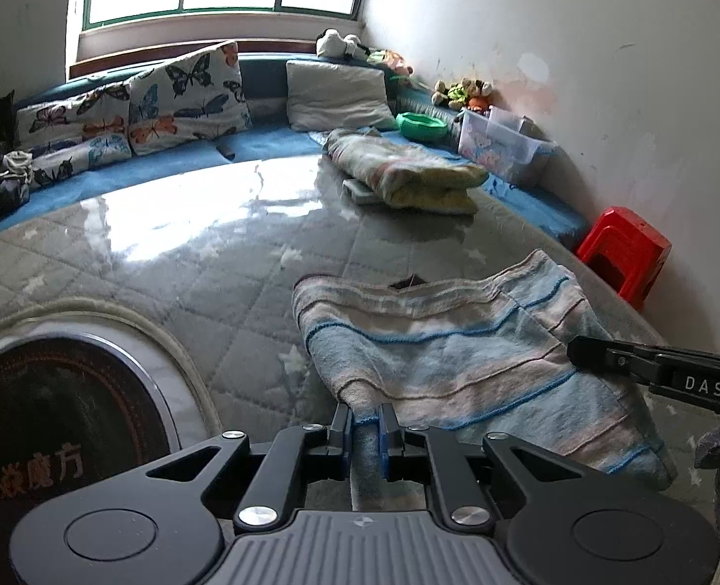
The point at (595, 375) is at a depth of 205 mm.
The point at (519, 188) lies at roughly 1506 mm from the camera.
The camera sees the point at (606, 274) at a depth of 1175 mm.
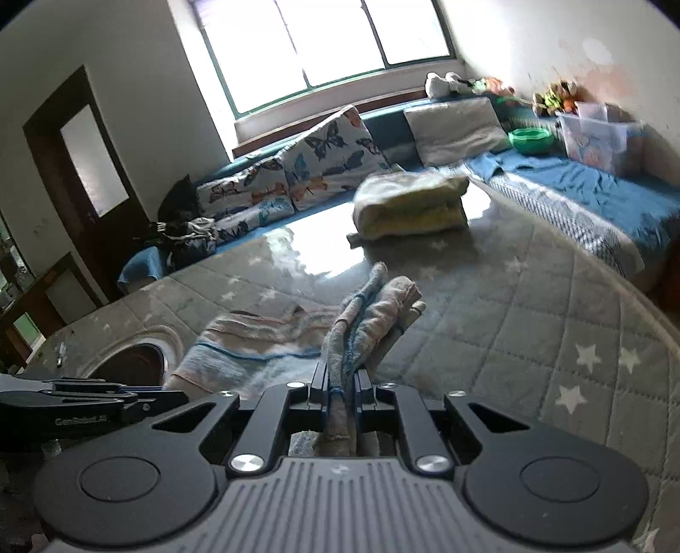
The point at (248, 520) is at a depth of 41 mm.
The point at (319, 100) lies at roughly 2238 mm from the camera.
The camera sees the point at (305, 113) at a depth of 2283 mm.
